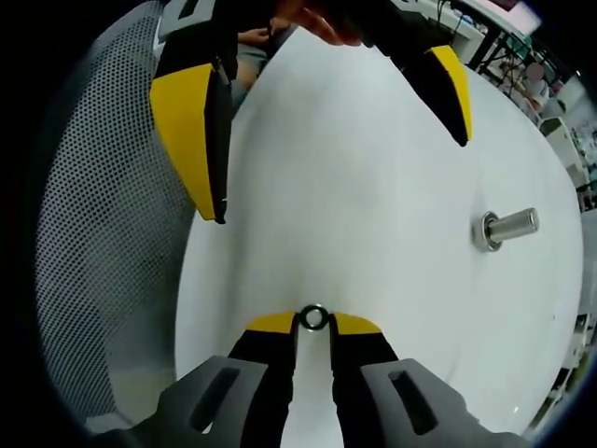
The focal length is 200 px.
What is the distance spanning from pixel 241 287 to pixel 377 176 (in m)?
0.13

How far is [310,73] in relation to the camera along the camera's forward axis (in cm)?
16.5

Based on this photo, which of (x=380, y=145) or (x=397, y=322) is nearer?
(x=397, y=322)

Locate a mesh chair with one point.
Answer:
(102, 233)

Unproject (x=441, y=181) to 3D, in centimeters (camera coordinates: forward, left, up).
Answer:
(13.8, -11.7, 4.0)

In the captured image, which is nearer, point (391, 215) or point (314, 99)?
point (391, 215)

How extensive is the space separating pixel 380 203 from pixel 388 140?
0.06 m

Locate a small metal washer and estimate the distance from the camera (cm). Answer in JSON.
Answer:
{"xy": [313, 317], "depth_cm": 12.0}

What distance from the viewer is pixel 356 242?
0.13 m

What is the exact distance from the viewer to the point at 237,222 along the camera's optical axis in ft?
0.44

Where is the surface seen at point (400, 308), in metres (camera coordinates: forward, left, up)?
(0.120, -0.067, -0.056)

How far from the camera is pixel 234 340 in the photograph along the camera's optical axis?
11.7cm

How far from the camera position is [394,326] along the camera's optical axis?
117mm

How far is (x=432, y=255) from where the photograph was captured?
0.13 m

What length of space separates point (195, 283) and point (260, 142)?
12.0 cm

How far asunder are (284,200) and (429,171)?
124 millimetres

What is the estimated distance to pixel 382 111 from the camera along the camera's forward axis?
153 mm

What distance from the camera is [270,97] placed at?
0.16 meters
